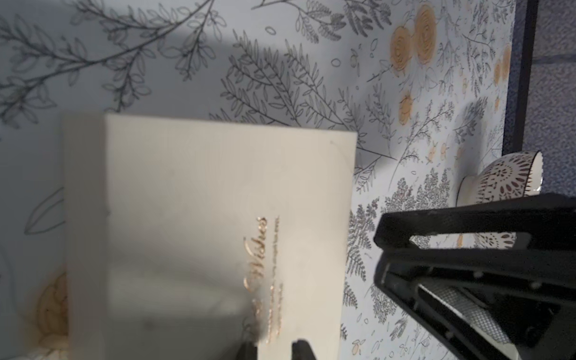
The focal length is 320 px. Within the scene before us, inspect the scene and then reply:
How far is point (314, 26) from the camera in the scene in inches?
5.94

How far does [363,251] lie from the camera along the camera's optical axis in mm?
216

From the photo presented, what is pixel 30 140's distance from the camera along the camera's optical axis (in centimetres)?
7.8

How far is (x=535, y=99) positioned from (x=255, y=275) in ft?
1.88

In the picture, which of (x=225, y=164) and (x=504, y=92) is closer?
(x=225, y=164)

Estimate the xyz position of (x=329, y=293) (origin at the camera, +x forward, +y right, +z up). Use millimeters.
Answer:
(127, 16, -41)

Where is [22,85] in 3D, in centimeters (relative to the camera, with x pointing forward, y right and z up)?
(7.5, -6.6, 2.2)

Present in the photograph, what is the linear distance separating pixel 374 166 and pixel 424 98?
0.08 m

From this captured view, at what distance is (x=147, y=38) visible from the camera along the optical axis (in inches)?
3.76

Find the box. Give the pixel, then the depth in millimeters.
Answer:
(203, 198), 77 millimeters

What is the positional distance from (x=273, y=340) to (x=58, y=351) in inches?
2.51

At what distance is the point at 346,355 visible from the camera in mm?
220

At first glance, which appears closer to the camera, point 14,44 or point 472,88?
point 14,44

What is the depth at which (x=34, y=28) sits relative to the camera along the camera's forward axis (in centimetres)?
7.5

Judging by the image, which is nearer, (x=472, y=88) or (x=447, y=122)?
(x=447, y=122)

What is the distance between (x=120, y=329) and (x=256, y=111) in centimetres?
9.0

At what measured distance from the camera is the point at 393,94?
217 millimetres

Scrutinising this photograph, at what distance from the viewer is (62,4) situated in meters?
0.08
